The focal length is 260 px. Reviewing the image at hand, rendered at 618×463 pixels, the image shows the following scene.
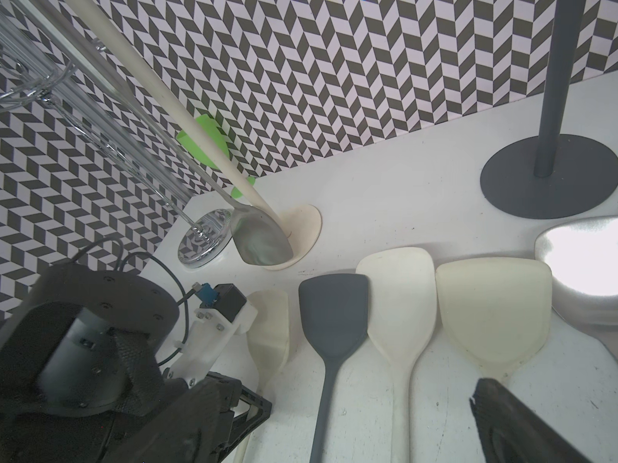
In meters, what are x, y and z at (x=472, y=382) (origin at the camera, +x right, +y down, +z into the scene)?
(0.148, 0.128, 0.219)

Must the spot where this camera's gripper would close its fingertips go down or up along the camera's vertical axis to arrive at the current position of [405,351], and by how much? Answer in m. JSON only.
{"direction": "down", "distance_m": 0.062}

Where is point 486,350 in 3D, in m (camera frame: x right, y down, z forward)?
(0.160, 0.100, 0.219)

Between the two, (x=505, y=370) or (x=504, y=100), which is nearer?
(x=505, y=370)

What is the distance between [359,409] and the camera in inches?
10.06

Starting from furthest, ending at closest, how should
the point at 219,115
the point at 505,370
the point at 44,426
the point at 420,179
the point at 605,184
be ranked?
the point at 219,115 → the point at 420,179 → the point at 605,184 → the point at 505,370 → the point at 44,426

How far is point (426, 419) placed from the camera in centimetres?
22.1

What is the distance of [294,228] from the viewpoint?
0.48 meters

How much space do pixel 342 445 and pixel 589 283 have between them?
0.870 feet

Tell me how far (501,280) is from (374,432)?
0.18 metres

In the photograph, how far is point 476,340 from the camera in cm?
22.6

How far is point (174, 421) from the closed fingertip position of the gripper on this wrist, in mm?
50

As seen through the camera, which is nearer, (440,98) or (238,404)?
(238,404)

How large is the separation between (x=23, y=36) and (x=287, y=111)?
54.0 centimetres

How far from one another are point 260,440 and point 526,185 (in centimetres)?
42.0

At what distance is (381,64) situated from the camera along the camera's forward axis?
43.6cm

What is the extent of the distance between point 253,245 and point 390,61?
359 millimetres

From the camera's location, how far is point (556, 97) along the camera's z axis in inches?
9.30

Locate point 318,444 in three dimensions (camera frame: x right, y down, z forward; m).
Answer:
(0.010, 0.198, 0.251)

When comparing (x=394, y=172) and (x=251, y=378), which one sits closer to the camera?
(x=251, y=378)

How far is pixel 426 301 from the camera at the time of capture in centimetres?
26.0

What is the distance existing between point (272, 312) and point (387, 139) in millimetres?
382

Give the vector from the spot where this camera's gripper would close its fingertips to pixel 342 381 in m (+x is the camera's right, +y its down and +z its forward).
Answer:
(0.030, 0.101, 0.187)

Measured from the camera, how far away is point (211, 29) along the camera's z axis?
467 mm

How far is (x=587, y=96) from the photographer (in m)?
0.34

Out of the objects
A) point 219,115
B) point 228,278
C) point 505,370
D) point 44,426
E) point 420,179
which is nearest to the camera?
point 44,426

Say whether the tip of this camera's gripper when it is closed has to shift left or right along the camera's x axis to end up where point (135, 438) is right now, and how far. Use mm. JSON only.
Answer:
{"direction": "left", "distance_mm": 55}
